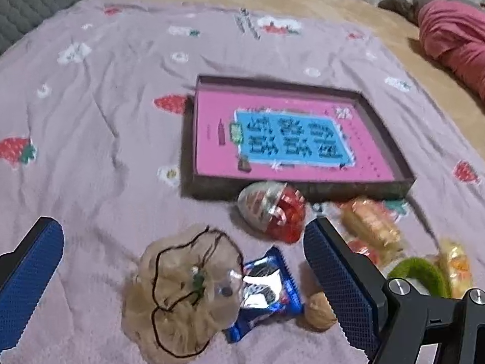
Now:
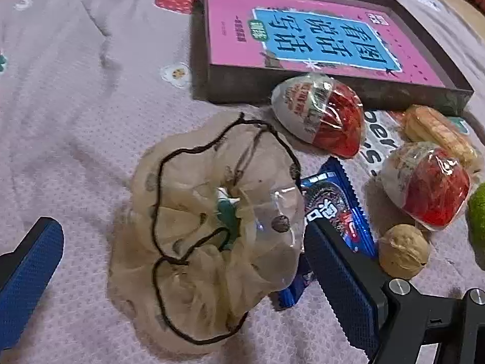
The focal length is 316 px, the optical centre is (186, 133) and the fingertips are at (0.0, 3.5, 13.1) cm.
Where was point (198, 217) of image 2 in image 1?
[180, 285]
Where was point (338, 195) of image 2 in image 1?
[276, 272]
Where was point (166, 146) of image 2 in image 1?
[161, 243]
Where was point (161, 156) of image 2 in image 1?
[158, 250]
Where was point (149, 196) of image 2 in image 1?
[151, 271]
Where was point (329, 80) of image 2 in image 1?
[281, 187]
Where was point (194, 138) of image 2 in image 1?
[178, 239]
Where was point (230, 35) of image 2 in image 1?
[213, 139]
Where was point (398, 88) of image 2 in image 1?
[345, 183]
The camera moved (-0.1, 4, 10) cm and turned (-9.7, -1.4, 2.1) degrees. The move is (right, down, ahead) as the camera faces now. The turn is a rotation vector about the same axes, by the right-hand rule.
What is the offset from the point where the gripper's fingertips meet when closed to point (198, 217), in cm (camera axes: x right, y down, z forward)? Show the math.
In image 1: (180, 285)
Lens distortion: too large to triangulate
Depth ≈ 14.7 cm
Right of the camera = (x − centre x) × depth ÷ focal length = (198 − 186) × 14.7 ÷ 316 = 0.6 cm
Down from the camera = (y − centre y) × depth ÷ focal length = (217 − 133) × 14.7 ÷ 316 = 3.9 cm
Offset = (right, down, depth) − fingertips = (0.6, 3.9, 14.7) − (0.0, 3.5, 13.1) = (0.6, 0.4, 1.6) cm
Would the fingertips close on that exact spot? maybe
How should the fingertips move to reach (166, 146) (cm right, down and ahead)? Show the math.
In image 1: (161, 243)
Lens distortion: too large to triangulate
Depth ≈ 14.5 cm
Right of the camera = (x − centre x) × depth ÷ focal length = (166 − 186) × 14.5 ÷ 316 = -0.9 cm
Down from the camera = (y − centre y) × depth ÷ focal length = (146 − 133) × 14.5 ÷ 316 = 0.6 cm
Offset = (right, down, depth) − fingertips = (-0.9, 0.6, 14.5) − (0.0, 3.5, 13.1) = (-0.9, -2.9, 1.4) cm
Would the fingertips close on that exact spot? no
